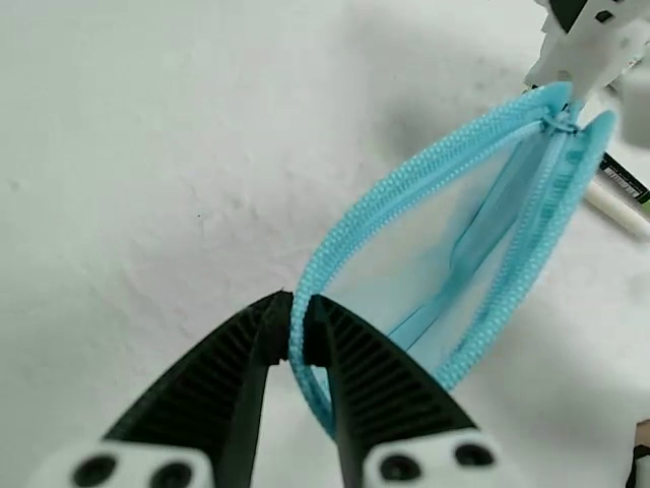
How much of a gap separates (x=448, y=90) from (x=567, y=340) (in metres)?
0.184

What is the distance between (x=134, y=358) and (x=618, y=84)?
0.379m

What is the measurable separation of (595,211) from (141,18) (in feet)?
1.165

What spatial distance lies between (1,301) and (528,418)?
36.0 cm

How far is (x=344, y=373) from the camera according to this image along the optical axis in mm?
99

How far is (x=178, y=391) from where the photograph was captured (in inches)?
3.58

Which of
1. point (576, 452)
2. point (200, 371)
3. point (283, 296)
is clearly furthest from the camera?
point (576, 452)

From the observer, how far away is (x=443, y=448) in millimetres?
73

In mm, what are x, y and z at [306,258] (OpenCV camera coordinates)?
(-13, 11, 312)

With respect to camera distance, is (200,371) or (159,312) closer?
(200,371)

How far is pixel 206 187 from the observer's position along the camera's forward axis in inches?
12.81

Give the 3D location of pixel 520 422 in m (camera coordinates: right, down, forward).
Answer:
(0.121, 0.112, 0.286)

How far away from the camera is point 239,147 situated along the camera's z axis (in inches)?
12.94

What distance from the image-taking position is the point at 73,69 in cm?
34.7

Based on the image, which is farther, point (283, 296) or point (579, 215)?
point (579, 215)

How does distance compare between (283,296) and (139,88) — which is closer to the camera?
(283,296)

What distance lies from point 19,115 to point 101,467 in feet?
1.179

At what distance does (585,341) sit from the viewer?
291 millimetres

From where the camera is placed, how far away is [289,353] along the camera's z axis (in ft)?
0.414

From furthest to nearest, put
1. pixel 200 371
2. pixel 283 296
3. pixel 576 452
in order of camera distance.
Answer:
pixel 576 452, pixel 283 296, pixel 200 371

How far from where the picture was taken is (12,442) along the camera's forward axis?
30.4cm

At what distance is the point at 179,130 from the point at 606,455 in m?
0.353

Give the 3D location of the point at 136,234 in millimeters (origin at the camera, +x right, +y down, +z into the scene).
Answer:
(-132, -6, 323)
